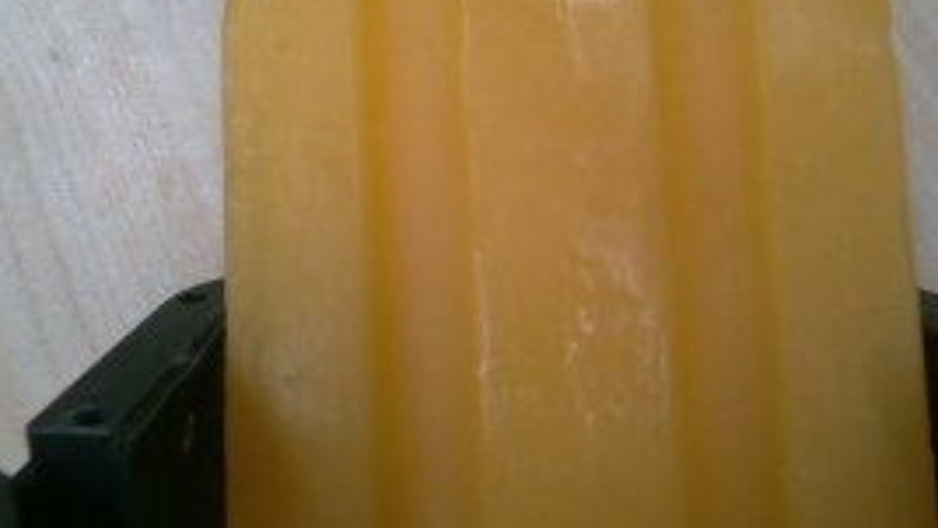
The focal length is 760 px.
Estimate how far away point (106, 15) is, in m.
0.11
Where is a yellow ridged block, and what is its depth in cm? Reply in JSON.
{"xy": [565, 295], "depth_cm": 7.7}
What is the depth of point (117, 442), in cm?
6.1
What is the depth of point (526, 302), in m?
0.08
